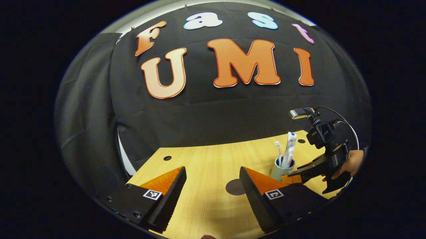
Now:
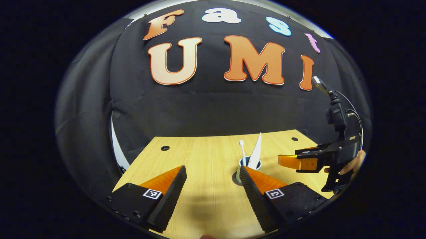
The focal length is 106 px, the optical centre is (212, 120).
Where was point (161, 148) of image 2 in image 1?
[164, 158]
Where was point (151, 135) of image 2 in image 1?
[156, 147]
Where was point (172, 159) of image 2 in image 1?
[169, 166]
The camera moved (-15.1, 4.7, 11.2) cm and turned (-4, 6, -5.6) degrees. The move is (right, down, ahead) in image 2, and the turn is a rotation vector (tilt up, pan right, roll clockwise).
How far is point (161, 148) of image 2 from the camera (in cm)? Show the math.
Same point in image 1: (164, 158)
Lens distortion: too large to triangulate
Estimated depth: about 42.0 cm
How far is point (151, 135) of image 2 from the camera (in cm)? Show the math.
Same point in image 1: (156, 147)
Lens distortion: too large to triangulate
Estimated depth: about 53.5 cm
